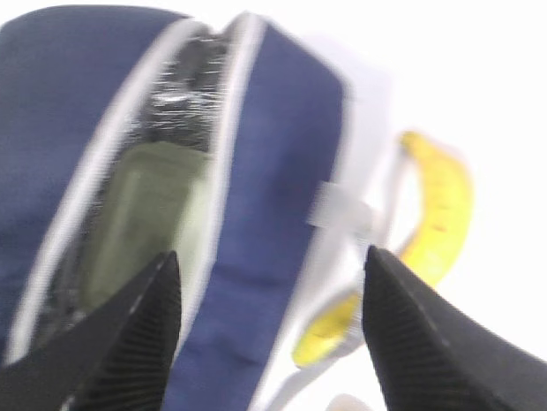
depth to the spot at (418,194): 28.7 centimeters
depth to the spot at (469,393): 6.3 centimeters
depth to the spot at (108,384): 7.2 centimeters
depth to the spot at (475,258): 27.6 centimeters
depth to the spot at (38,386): 6.4 centimeters
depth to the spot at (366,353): 30.1 centimeters
